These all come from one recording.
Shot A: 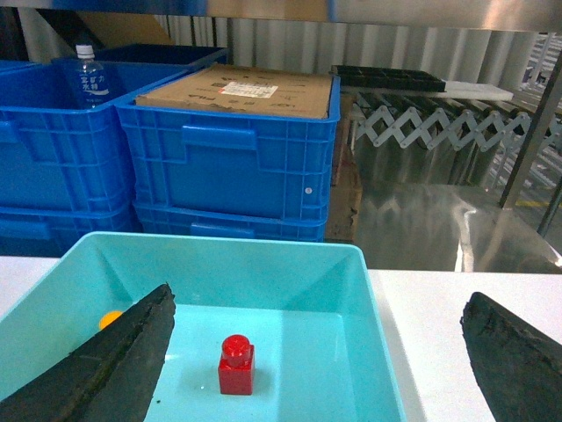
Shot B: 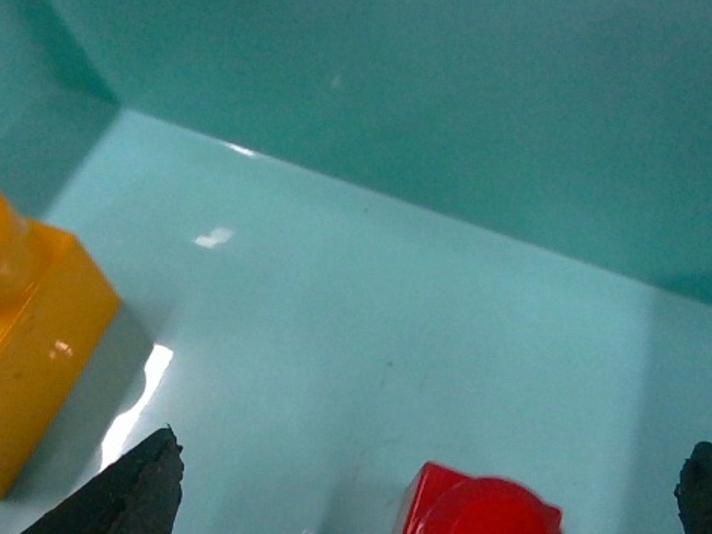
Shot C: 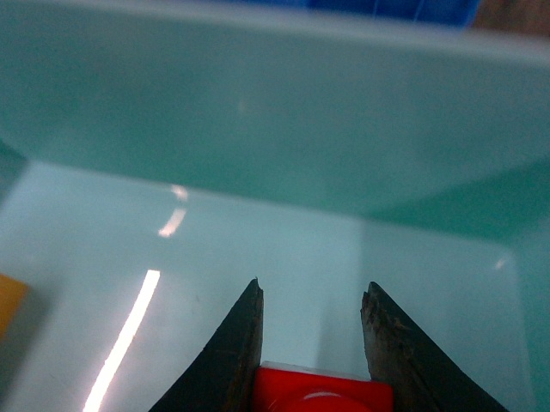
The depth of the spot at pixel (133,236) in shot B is 0.19 meters.
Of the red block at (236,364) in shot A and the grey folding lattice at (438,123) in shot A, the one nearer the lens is the red block.
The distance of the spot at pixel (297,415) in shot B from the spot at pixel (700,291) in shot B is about 0.13 meters.
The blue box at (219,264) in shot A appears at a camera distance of 0.41 meters.
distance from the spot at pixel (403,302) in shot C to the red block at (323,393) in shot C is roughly 0.10 meters
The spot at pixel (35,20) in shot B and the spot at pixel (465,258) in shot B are 0.15 meters apart.
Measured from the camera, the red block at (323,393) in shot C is 0.07 meters away.
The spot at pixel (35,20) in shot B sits 0.19 meters from the camera.
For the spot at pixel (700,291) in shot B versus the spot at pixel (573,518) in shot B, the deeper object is the spot at pixel (700,291) in shot B.
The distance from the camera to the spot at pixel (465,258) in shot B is 0.19 meters.
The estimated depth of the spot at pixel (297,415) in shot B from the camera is 0.17 meters.
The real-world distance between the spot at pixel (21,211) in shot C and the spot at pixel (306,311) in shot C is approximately 0.15 meters.
